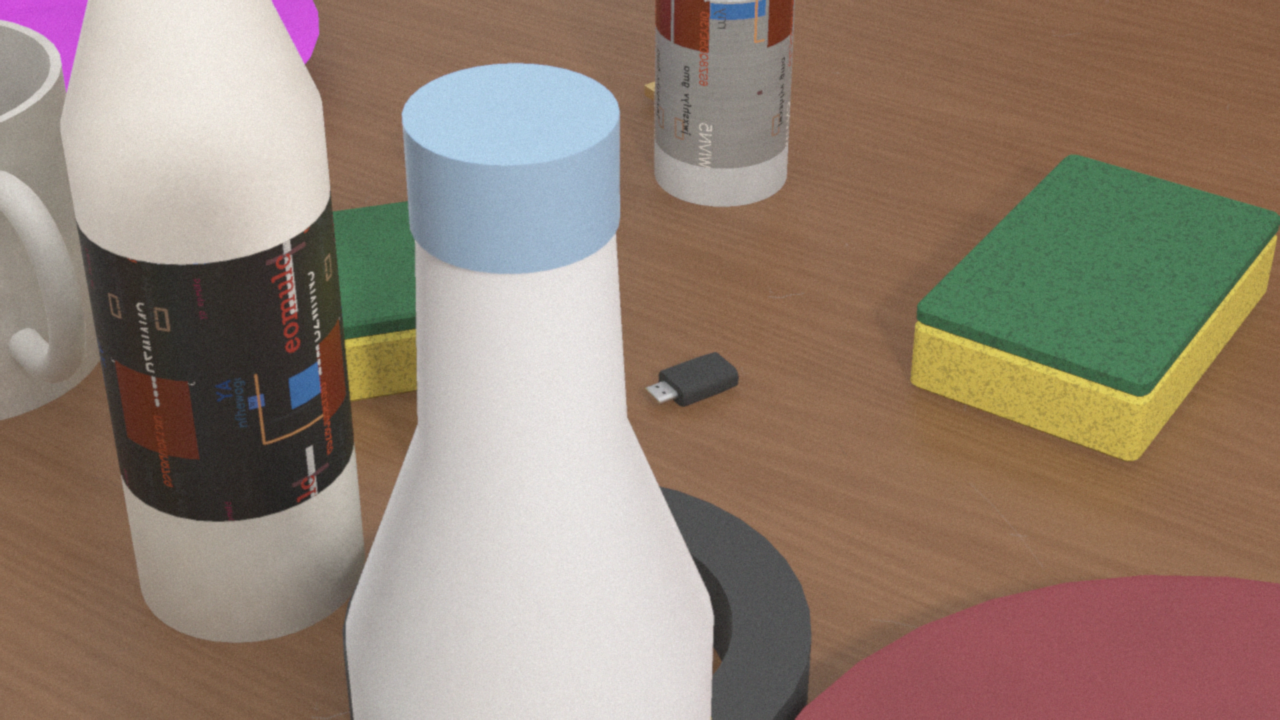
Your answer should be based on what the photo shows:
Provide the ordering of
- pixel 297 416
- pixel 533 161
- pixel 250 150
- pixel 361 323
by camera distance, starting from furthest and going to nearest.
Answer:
pixel 361 323
pixel 297 416
pixel 250 150
pixel 533 161

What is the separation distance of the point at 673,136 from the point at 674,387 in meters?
0.125

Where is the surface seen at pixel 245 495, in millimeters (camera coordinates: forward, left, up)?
(515, 97, -33)

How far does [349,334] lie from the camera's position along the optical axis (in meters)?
0.614

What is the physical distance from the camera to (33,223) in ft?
1.857

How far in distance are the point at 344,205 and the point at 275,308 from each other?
23.9 cm

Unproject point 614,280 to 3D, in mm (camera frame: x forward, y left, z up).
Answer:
(302, 4, 11)

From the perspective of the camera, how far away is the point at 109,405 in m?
0.521

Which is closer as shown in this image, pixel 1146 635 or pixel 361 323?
pixel 1146 635

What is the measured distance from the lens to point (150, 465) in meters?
0.514

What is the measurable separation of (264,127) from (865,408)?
229 millimetres

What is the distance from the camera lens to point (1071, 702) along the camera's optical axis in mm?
506

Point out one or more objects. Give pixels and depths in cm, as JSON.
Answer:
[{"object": "mug", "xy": [28, 218], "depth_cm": 56.6}]

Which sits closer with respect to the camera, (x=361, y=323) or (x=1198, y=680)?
(x=1198, y=680)

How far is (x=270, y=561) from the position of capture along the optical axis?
529 mm

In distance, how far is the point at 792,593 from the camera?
20.51 inches

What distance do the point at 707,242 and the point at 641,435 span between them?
11.1 centimetres

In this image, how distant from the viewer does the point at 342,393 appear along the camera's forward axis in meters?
0.527
